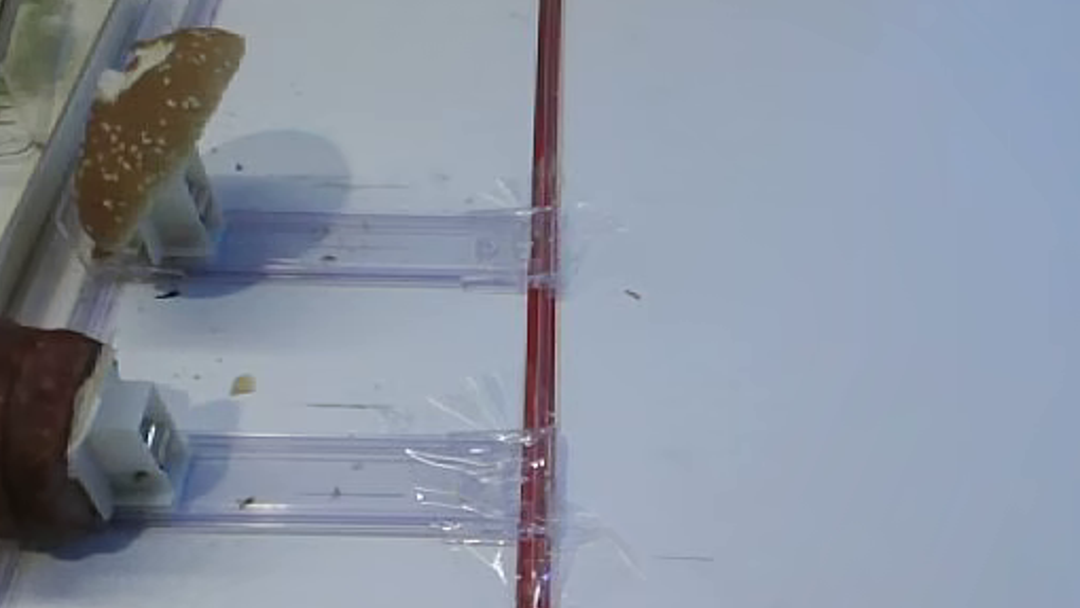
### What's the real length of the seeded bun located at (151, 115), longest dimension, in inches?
2.9 inches.

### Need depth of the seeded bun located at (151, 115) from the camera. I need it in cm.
32.5 centimetres.

